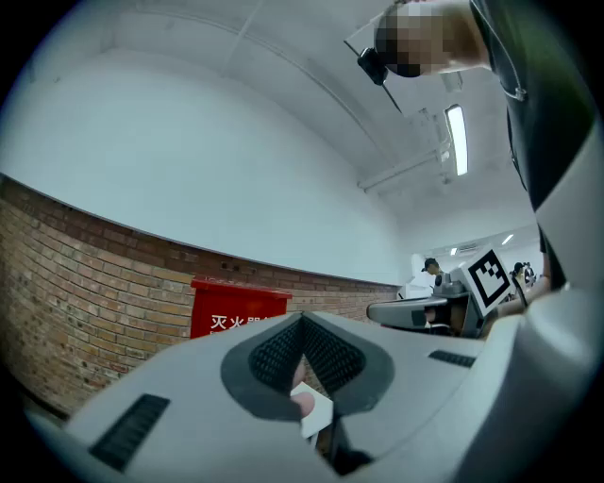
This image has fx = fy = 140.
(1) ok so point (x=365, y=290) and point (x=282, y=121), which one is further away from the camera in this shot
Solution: point (x=365, y=290)
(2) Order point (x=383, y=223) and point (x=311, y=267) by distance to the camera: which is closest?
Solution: point (x=311, y=267)
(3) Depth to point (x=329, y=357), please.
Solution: 0.07m
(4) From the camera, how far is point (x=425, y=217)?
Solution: 2.63m
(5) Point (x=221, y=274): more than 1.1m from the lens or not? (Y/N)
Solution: N
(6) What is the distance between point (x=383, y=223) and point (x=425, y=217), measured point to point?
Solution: 1.40m
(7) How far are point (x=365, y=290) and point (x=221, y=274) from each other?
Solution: 1.72m
